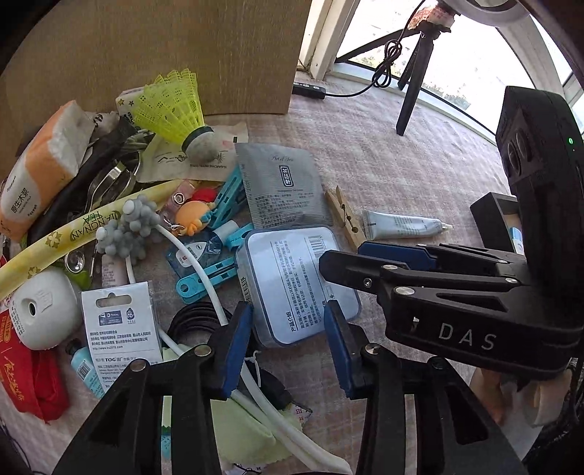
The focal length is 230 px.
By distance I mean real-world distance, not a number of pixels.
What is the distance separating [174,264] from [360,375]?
0.398 ft

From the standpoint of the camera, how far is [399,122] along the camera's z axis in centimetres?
25.5

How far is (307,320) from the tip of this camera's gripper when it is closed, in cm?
1.7

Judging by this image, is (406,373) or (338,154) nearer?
(406,373)

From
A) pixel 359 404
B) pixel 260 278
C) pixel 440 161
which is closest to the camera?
pixel 260 278

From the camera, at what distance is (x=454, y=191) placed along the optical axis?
0.254 metres

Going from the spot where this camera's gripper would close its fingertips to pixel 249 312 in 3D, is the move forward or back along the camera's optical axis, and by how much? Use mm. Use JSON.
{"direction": "back", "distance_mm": 19}

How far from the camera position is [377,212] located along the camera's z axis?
196 millimetres

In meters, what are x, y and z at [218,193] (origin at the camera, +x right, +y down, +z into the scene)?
(-0.053, -0.041, 0.160)

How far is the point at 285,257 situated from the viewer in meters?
0.128

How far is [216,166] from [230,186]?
21mm

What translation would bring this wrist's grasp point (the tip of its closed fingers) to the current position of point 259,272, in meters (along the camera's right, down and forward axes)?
(-0.015, -0.022, -0.013)

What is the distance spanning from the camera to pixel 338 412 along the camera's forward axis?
0.432 ft

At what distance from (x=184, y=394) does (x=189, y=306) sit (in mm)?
86

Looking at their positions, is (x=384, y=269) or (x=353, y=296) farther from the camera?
(x=353, y=296)

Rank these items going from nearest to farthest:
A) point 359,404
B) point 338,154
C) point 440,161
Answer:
point 359,404
point 338,154
point 440,161

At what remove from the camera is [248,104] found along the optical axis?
20.2cm

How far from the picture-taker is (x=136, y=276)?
5.33 inches

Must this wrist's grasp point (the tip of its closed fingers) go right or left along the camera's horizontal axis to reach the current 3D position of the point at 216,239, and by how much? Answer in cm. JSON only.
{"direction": "left", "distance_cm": 4.9}

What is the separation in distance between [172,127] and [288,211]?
106mm

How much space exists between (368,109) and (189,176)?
273 millimetres

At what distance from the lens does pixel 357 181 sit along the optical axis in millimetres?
209

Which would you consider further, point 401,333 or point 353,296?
point 353,296

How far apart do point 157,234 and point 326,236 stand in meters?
0.112

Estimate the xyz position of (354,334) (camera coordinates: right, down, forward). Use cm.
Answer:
(2.8, 3.7, 8.8)

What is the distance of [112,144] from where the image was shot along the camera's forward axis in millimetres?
110

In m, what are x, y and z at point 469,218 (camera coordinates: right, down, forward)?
(0.260, -0.042, 0.243)
